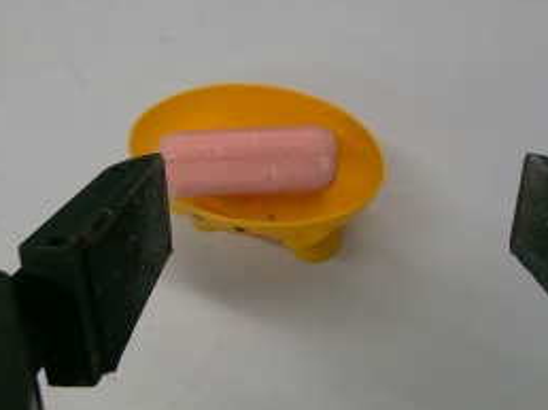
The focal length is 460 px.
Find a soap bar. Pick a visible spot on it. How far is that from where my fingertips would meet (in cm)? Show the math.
Where the fingertips would meet: pixel (339, 190), depth ≈ 11.2 cm
Soap bar: pixel (258, 160), depth ≈ 19.0 cm
Ahead = object depth − fingertip depth = 19.0 − 11.2 = 7.8 cm
Right of the fingertips ≈ -2.7 cm
Down from the fingertips ≈ -0.8 cm
Distance = √(ahead² + right² + down²) = √(7.8² + (-2.7)² + (-0.8)²) = 8.3 cm
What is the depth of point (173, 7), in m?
0.38
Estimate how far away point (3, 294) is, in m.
0.06
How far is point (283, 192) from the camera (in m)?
0.19
